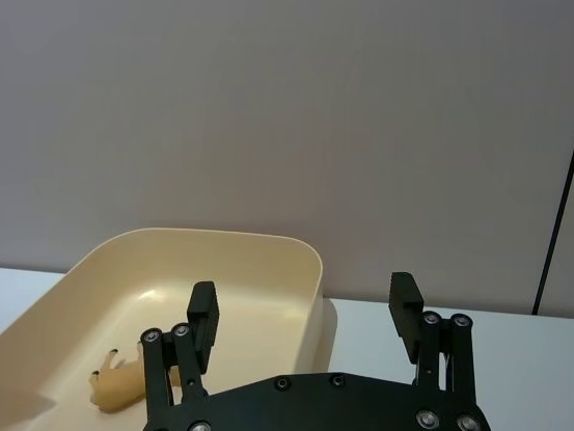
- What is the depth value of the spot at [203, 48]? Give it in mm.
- The spot at [203, 48] sits about 320 mm away.
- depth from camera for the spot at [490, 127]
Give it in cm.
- I'd say 30 cm.
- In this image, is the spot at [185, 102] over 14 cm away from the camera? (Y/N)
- Y
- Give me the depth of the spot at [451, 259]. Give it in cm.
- I'd say 38 cm.
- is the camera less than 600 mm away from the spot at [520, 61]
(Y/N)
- Y
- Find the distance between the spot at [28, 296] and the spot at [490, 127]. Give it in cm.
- approx 55 cm
